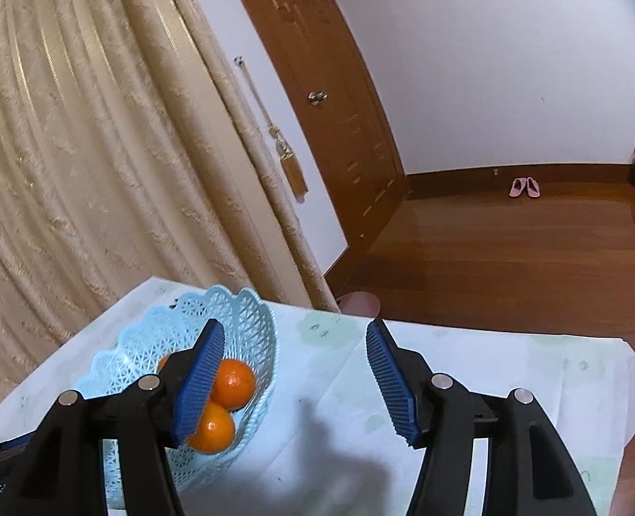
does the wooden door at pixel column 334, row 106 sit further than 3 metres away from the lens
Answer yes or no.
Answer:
No
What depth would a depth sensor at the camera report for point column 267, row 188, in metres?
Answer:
0.940
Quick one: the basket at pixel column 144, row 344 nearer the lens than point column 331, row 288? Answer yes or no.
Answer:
Yes
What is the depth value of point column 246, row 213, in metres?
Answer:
0.894
